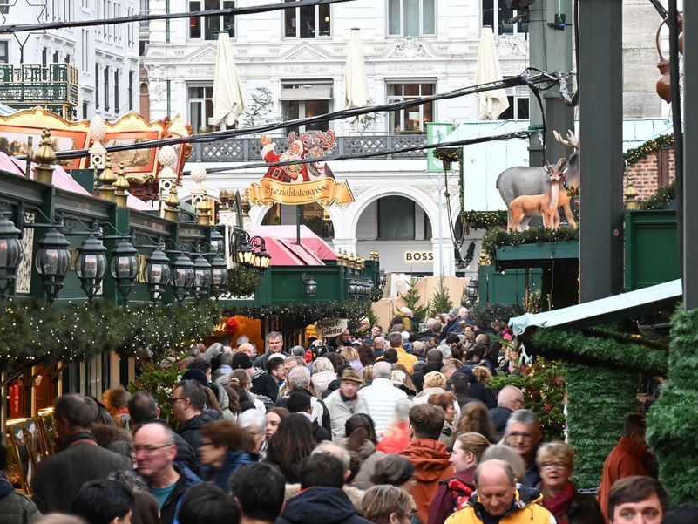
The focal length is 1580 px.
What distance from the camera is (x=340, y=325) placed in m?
37.5

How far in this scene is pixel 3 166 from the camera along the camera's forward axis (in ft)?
52.4

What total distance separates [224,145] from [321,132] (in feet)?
75.8

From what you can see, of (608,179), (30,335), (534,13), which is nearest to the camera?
(30,335)

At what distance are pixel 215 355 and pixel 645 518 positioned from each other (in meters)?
15.1

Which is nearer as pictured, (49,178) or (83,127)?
(49,178)

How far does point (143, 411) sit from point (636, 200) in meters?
5.80

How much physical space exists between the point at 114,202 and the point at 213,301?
592 centimetres

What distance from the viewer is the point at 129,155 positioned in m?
26.2

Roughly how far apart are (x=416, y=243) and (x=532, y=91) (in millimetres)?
45532

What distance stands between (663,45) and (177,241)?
25.3ft

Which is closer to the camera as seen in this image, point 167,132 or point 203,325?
point 203,325

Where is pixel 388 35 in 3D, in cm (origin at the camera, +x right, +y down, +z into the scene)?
(159, -919, 6426)

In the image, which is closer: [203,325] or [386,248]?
[203,325]

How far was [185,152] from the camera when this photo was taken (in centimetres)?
2700

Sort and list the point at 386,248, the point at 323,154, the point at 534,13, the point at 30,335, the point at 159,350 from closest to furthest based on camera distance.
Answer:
the point at 30,335 < the point at 159,350 < the point at 534,13 < the point at 323,154 < the point at 386,248

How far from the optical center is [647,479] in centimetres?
681

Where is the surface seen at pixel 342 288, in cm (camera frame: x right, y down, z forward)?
(-15, 63, 3834)

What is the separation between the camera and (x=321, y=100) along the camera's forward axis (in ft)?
213

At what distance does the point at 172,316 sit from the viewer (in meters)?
17.6

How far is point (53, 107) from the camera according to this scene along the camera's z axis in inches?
1472

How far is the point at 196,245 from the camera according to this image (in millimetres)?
22703

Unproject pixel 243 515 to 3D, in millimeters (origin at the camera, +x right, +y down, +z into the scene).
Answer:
(-461, 1108, 6919)
